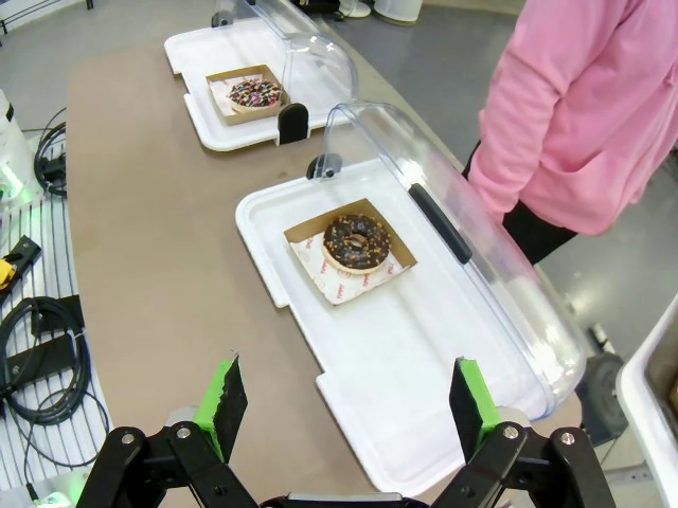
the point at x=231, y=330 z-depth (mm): 468
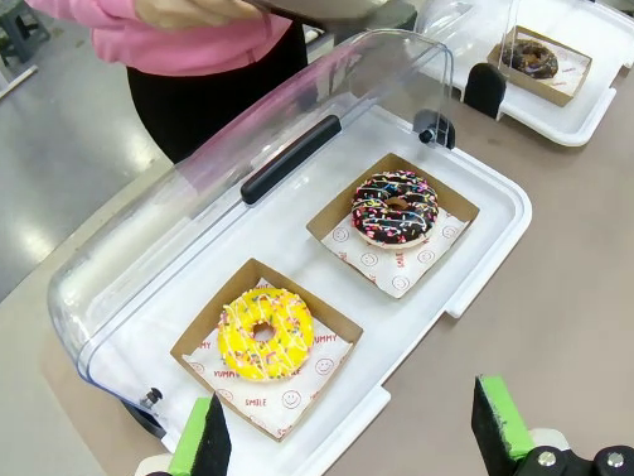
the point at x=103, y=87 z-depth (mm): 2292
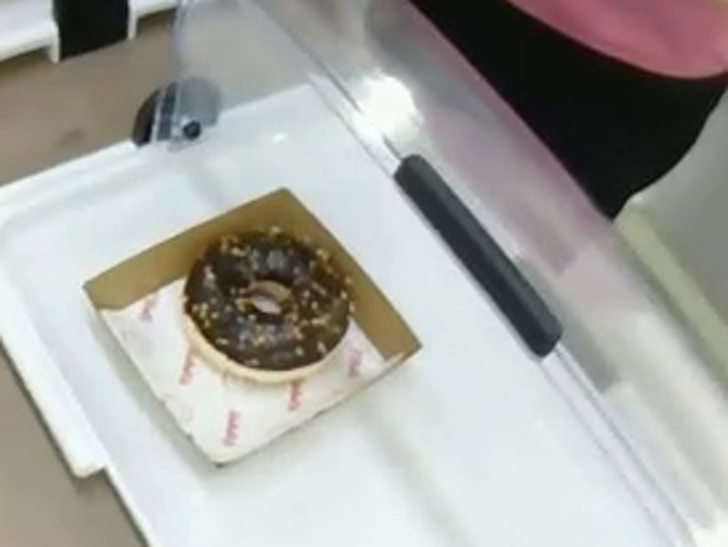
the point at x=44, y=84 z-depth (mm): 612
